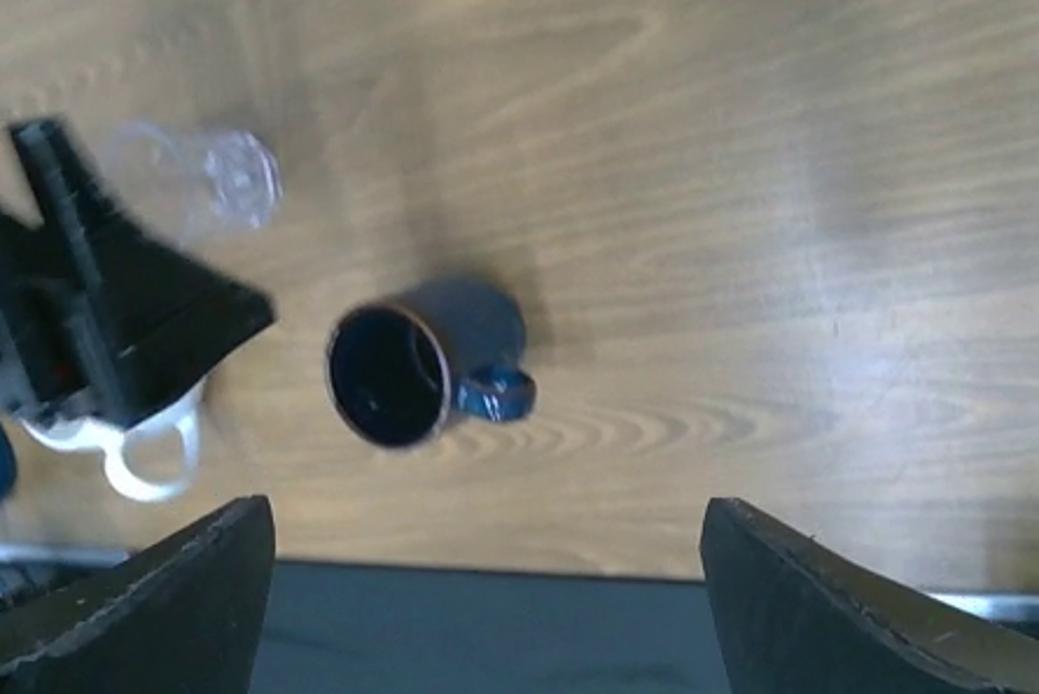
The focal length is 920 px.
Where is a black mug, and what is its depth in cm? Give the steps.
Pixel: (456, 330)
Endpoints: (329, 386), (524, 339)
Size in pixels = √((524 − 329)² + (386 − 339)²) = 201 px
Actual size ≈ 9.0 cm
Distance from the camera = focal length × actual size / size in pixels = 920 × 9.0 / 201 = 41.2 cm
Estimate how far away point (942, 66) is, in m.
0.323
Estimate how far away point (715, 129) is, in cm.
36.7
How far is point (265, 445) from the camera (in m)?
0.538
